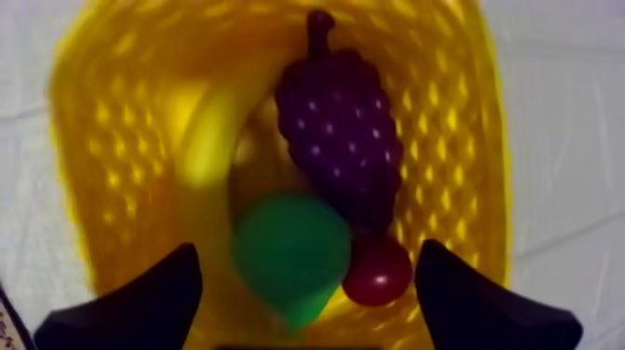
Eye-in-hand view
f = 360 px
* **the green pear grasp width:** 56mm
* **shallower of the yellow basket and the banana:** the yellow basket
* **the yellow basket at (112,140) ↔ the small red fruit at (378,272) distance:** 138mm
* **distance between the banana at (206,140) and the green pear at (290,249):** 67mm
